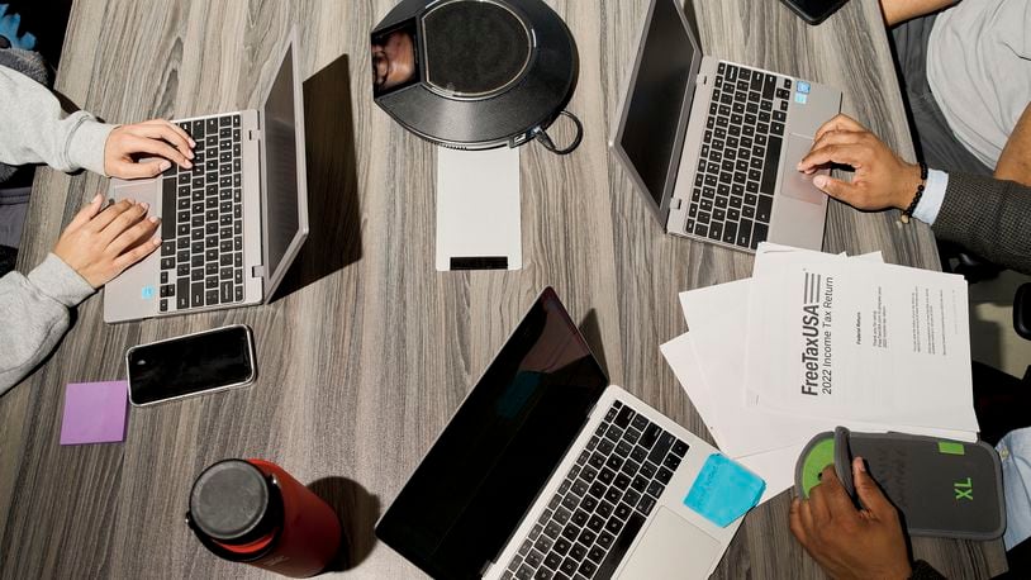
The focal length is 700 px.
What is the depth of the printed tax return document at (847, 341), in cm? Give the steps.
Endpoints: (745, 341), (970, 341)
Actual size ≈ 34.8 cm
Apparent size = 970 - 745 = 225 px
Depth = focal length · actual size / apparent size = 700 · 34.8 / 225 = 108.3 cm
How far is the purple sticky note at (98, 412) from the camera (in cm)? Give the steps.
Endpoints: (62, 412), (127, 412)
Actual size ≈ 9.7 cm
Apparent size = 127 - 62 = 65 px
Depth = focal length · actual size / apparent size = 700 · 9.7 / 65 = 104.5 cm
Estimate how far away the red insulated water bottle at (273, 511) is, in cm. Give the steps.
Endpoints: (188, 494), (342, 537)
Actual size ≈ 16.2 cm
Apparent size = √((342 - 188)² + (537 - 494)²) = 160 px
Depth = focal length · actual size / apparent size = 700 · 16.2 / 160 = 70.9 cm
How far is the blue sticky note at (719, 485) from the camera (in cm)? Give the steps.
Endpoints: (698, 471), (756, 506)
Actual size ≈ 9.7 cm
Apparent size = √((756 - 698)² + (506 - 471)²) = 68 px
Depth = focal length · actual size / apparent size = 700 · 9.7 / 68 = 99.9 cm
